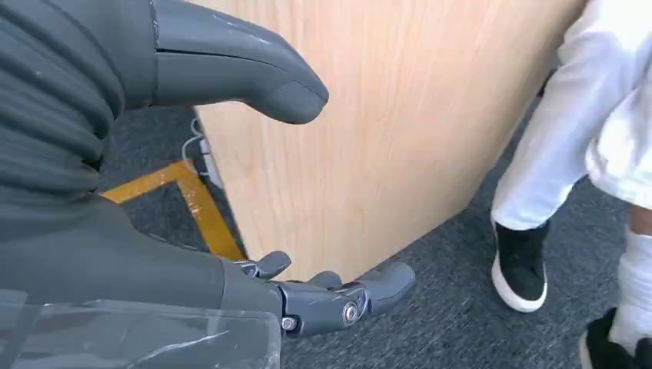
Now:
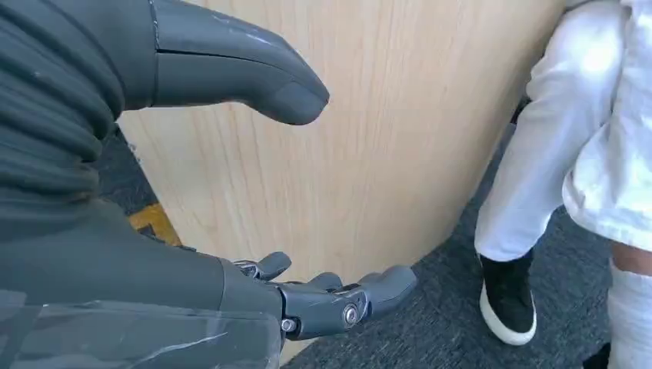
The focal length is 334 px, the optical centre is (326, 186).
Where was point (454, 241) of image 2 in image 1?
[470, 211]
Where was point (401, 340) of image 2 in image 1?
[412, 300]
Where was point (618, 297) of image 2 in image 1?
[630, 261]
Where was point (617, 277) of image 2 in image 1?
[632, 242]
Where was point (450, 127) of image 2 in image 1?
[477, 88]
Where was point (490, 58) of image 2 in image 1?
[524, 17]
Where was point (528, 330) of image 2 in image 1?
[538, 298]
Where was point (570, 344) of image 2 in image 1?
[578, 315]
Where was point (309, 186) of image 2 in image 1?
[338, 134]
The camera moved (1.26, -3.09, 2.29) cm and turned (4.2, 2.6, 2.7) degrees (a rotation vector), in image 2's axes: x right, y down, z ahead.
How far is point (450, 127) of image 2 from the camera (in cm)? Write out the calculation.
Same point in image 1: (477, 88)
Lens distortion: small
With the camera's turn undone = (477, 88) rotated by (-4.2, -2.6, -2.7) degrees = (452, 109)
Parallax in y = 109 - 127 = -18 px
Pixels from centre = 109 - 186 = -77 px
Depth = (focal length * move down - pixels from centre * move ahead) / parallax = (334 * (-3.09) - (-77) * 2.29) / (-18) = (-1032.06 - (-176.33)) / (-18) = -855.73 / (-18) = 47.5 cm
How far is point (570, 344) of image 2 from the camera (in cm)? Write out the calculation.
Same point in image 1: (578, 315)
Lens distortion: small
With the camera's turn undone = (578, 315) rotated by (-4.2, -2.6, -2.7) degrees = (568, 327)
Parallax in y = 327 - 344 = -17 px
Pixels from centre = 327 - 186 = 141 px
Depth = (focal length * move down - pixels from centre * move ahead) / parallax = (334 * (-3.09) - 141 * 2.29) / (-17) = (-1032.06 - 322.89) / (-17) = -1354.95 / (-17) = 79.7 cm
